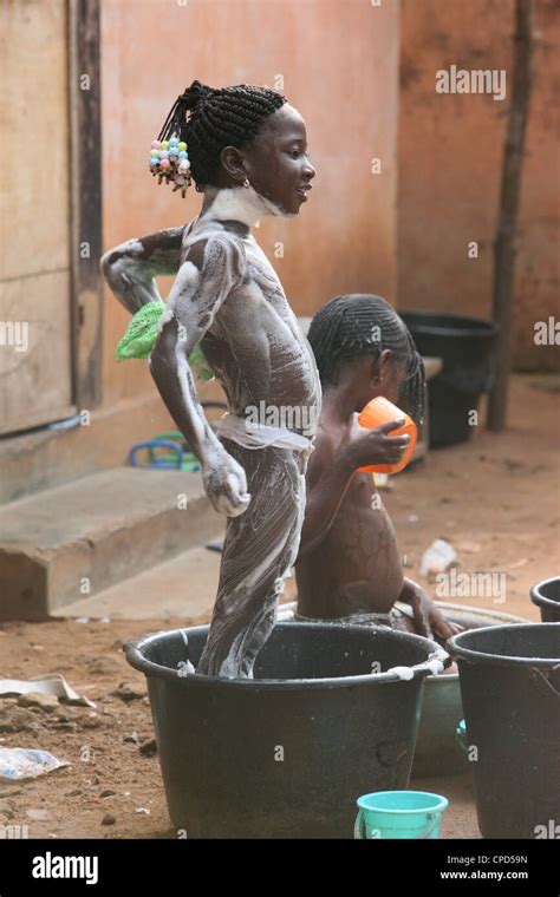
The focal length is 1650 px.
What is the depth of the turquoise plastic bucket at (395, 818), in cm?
414.1
